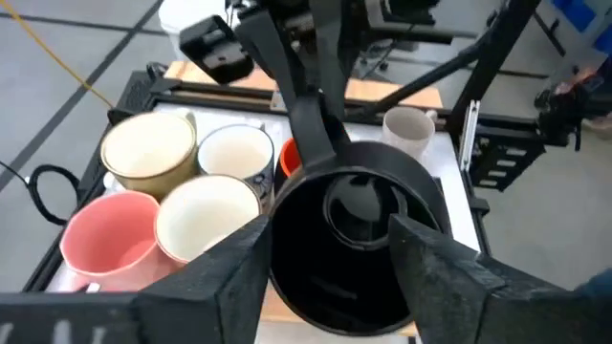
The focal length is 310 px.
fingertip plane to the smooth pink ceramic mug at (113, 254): 0.19 metres
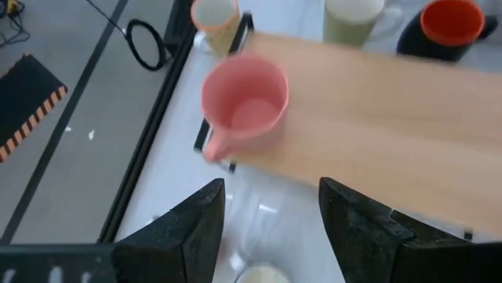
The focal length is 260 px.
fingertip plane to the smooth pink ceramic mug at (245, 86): 0.18 metres
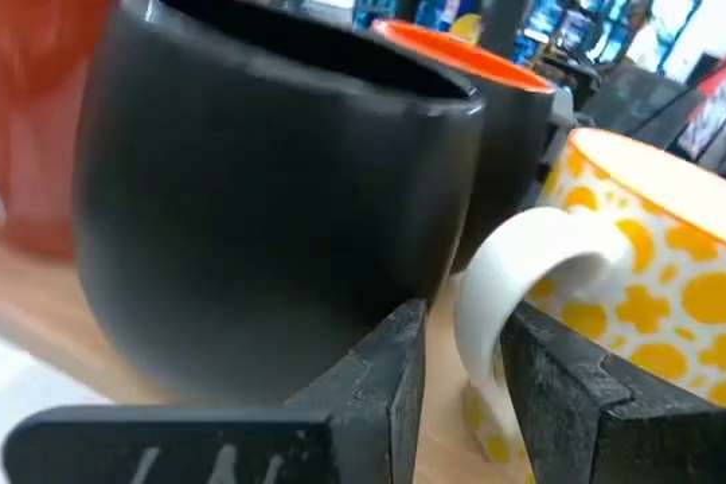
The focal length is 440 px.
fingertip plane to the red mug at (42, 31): 0.03 metres
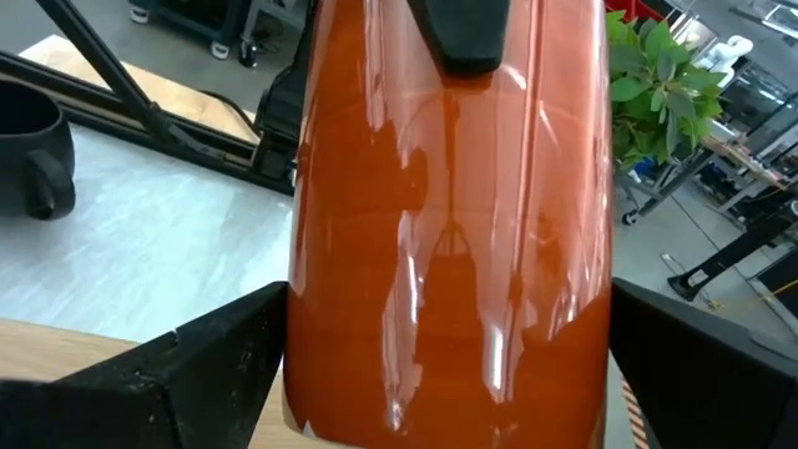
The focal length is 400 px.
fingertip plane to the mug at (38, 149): 0.24 metres
